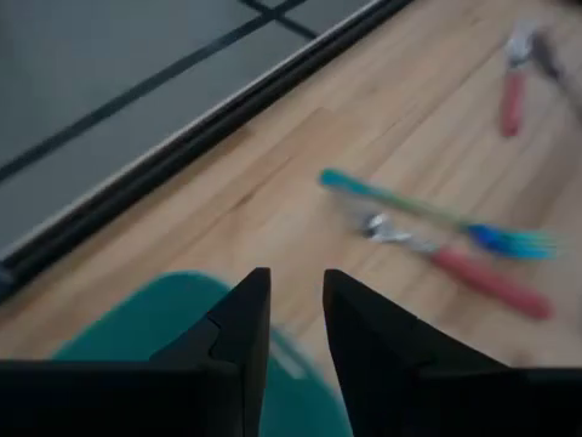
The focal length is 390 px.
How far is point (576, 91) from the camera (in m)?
0.446
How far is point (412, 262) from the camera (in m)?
0.324
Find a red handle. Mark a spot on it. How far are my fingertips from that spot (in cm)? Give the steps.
Where the fingertips would meet: at (304, 291), depth ≈ 11.0 cm
Red handle: at (466, 268), depth ≈ 31.4 cm
Forward = object depth - fingertip depth = 31.4 - 11.0 = 20.4 cm
Right of the fingertips ≈ 14.9 cm
Down from the fingertips ≈ 1.8 cm
Straight-line distance = √(forward² + right² + down²) = √(20.4² + 14.9² + 1.8²) = 25.3 cm
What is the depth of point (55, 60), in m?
1.750
